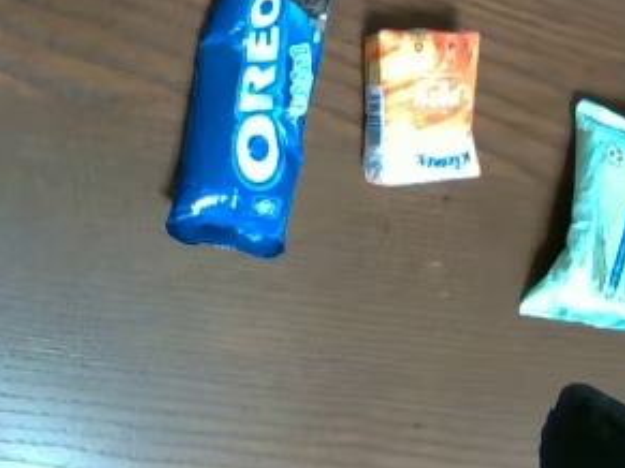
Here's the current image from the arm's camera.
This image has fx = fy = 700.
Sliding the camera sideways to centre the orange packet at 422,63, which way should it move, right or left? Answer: Right.
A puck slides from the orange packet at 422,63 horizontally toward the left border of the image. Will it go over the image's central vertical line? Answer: Yes.
